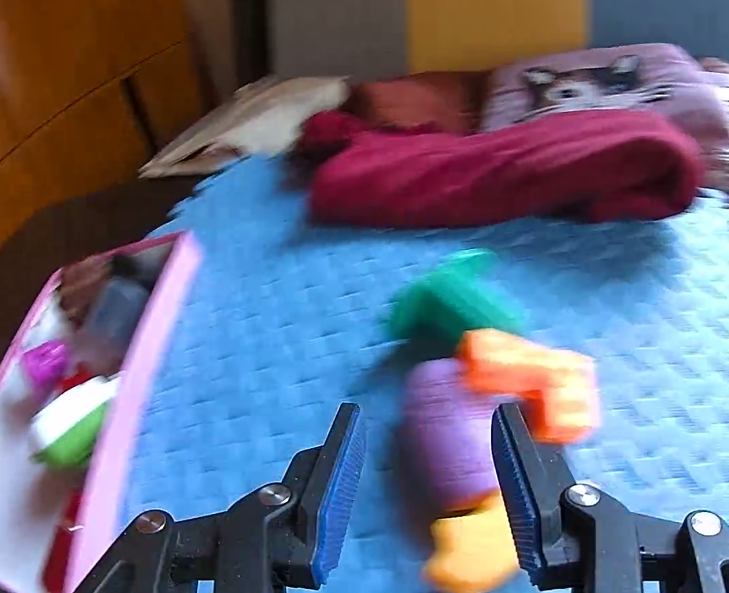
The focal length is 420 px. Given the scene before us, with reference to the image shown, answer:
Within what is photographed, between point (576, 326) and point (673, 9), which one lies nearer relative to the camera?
point (576, 326)

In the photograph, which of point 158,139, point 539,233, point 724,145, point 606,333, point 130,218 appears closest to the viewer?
point 606,333

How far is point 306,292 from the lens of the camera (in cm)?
29.2

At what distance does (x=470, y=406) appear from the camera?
6.83 inches

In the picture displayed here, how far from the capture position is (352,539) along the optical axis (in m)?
0.167

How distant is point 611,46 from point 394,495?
2.842 ft

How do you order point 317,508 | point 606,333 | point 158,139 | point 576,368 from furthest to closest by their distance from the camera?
point 158,139 > point 606,333 > point 576,368 > point 317,508

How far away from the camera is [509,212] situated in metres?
0.289

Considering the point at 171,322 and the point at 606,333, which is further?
the point at 171,322

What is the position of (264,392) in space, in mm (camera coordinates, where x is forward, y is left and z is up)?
(238, 59, -56)

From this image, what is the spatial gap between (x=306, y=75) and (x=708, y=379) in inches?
40.87

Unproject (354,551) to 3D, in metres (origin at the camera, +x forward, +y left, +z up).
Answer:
(0.163, 0.008, -0.113)

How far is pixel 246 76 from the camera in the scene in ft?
3.526

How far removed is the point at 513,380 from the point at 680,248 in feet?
0.640

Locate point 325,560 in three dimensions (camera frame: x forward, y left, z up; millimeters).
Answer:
(71, 9, -51)

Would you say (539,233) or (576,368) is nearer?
(576,368)

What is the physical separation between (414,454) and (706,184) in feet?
1.467

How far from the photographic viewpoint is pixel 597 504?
0.066 meters

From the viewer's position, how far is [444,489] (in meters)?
0.157

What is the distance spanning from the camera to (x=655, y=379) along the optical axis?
18.4cm

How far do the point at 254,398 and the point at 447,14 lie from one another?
0.844 metres

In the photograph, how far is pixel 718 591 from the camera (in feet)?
0.121

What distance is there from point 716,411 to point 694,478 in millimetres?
44
